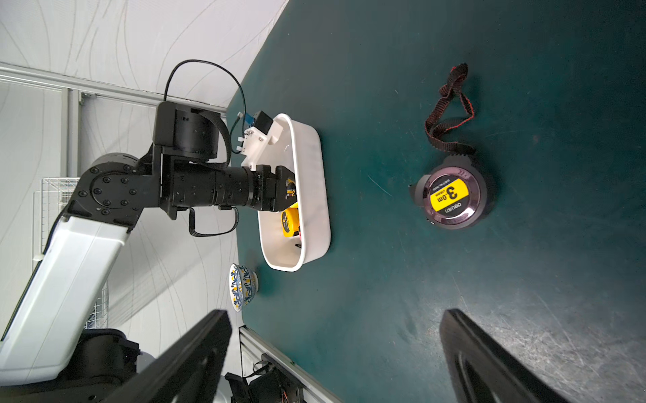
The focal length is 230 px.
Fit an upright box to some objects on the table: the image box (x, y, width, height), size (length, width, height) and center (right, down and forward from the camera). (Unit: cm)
- black tape measure: [410, 63, 82, 166]; [13.7, 6.0, 3.7]; [12.0, -4.6, 21.7] cm

